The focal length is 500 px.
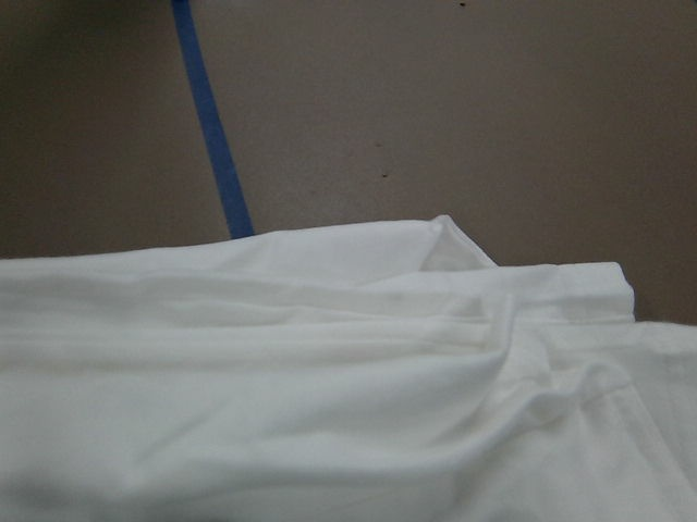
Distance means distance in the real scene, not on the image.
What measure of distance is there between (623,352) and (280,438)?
141 mm

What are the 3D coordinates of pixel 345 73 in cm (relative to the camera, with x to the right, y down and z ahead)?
(-0.2, -10.6, 28.7)

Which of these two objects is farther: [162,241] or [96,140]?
[96,140]

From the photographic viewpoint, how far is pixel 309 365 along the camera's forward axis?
0.184 meters

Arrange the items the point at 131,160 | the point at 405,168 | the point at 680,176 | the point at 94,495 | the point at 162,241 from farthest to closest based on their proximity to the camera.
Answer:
the point at 680,176, the point at 405,168, the point at 131,160, the point at 162,241, the point at 94,495

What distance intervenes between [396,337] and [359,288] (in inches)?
1.01

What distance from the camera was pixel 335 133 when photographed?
25.8 cm

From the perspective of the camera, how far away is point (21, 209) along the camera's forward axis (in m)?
0.206

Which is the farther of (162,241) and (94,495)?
(162,241)

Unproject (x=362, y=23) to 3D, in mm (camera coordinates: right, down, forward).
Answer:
(8, -149, 317)

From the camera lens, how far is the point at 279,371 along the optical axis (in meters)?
0.182

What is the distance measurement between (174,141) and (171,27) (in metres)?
0.092

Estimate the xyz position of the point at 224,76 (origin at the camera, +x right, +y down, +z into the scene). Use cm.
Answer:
(-6.7, -9.8, 27.0)

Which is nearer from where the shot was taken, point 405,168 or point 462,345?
point 462,345

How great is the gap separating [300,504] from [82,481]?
0.224 ft

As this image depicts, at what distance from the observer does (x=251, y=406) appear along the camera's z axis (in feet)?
0.569

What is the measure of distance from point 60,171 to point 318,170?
113 millimetres

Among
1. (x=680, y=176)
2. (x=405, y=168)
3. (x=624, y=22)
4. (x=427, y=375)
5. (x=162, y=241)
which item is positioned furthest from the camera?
(x=624, y=22)

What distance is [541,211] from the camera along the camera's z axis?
24.9 cm

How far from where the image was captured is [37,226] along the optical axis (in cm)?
20.2

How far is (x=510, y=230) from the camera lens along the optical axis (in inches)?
9.41

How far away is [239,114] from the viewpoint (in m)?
0.255

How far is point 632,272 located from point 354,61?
0.187m
